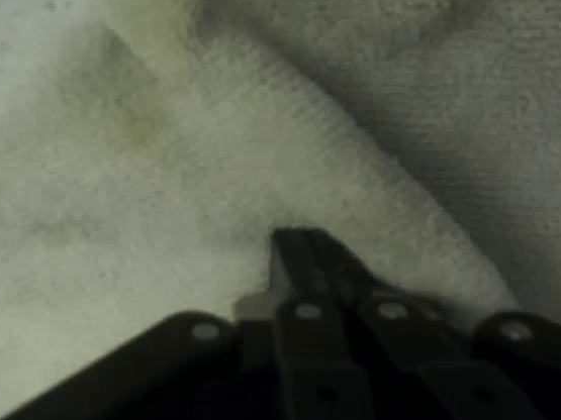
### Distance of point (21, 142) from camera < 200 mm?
yep

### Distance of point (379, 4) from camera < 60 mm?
nope

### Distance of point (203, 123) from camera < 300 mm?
yep

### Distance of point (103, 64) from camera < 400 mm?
yep

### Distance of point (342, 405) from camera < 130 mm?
yep

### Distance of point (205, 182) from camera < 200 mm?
yep

